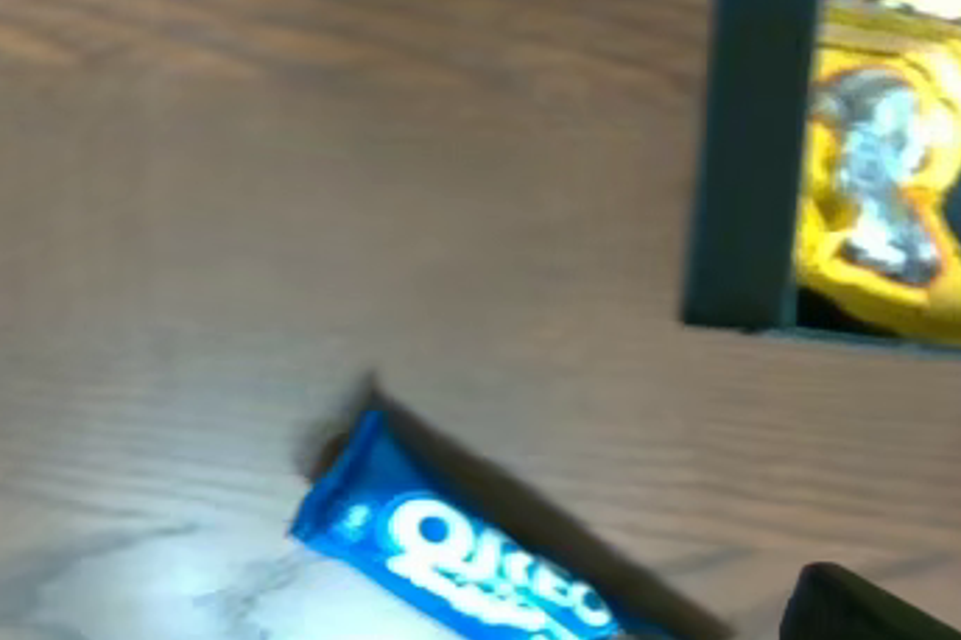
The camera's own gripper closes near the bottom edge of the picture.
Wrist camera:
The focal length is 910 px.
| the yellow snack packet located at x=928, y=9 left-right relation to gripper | right |
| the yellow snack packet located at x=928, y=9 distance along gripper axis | 29.1 centimeters |
